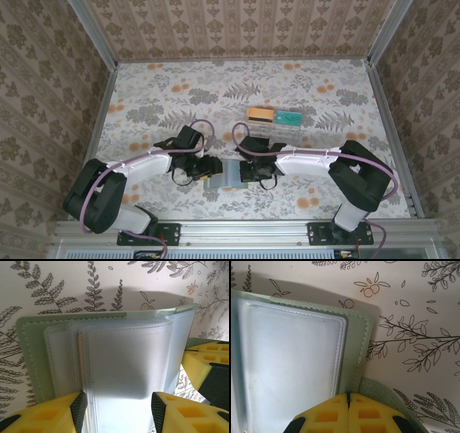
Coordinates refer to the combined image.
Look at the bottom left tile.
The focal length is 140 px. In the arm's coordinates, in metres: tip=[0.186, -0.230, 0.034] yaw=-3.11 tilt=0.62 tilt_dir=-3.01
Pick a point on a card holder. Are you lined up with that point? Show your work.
Card holder: at (34, 353)
Where the gripper would land, going straight down: (112, 392)
Offset right in the image ≈ -0.040 m
Offset up in the image ≈ 0.037 m
Image right, in the arm's axes = (cos(yaw), sin(yaw)) = (cos(-3.11), sin(-3.11)) = (-1.000, -0.032)
Image up, in the arm's axes = (-sin(yaw), cos(yaw)) = (0.032, -1.000)
Move = offset right · image right + offset up · image up = -0.040 · (-1.000, -0.032) + 0.037 · (0.032, -1.000) = (0.041, -0.036) m
New position = tip + move = (0.186, -0.230) + (0.041, -0.036) = (0.227, -0.266) m
Distance to move = √(0.041² + (-0.036)²) = 0.055 m
Lined up (within 0.02 m)? 0.055 ≥ 0.02, so no
